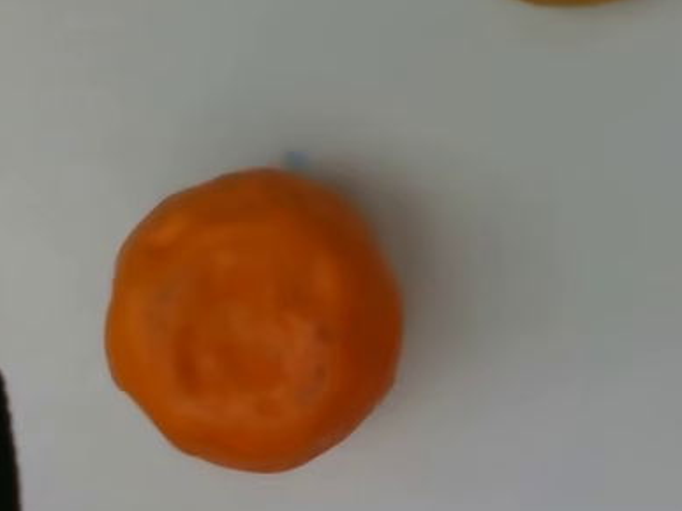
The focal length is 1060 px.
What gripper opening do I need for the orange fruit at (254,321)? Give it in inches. 2.8 in
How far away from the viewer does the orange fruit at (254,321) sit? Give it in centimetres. 24.9 cm
